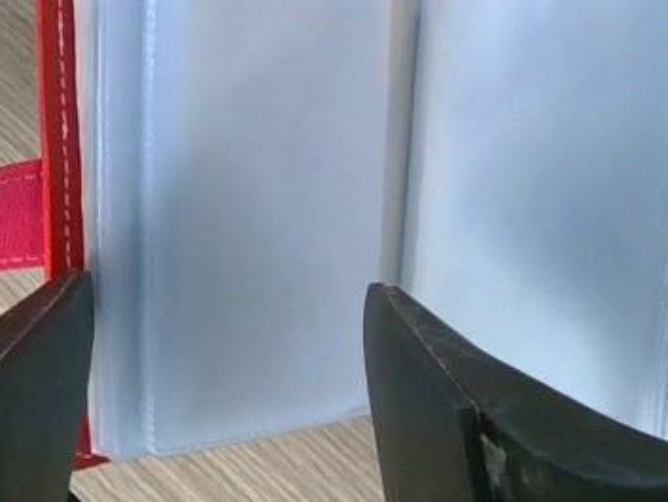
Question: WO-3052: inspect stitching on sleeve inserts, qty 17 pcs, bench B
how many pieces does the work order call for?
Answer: 17 pcs

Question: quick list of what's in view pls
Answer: red-edged item with clear sleeves, gripper fingers, wood-look surface

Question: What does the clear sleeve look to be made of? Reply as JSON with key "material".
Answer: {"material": "plastic"}

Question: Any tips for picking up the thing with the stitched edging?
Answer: Grip it gently by the stitched edge so the flexible sleeves don't crease or tear.

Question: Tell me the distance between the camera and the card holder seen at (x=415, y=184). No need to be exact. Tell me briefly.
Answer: It's 173mm away.

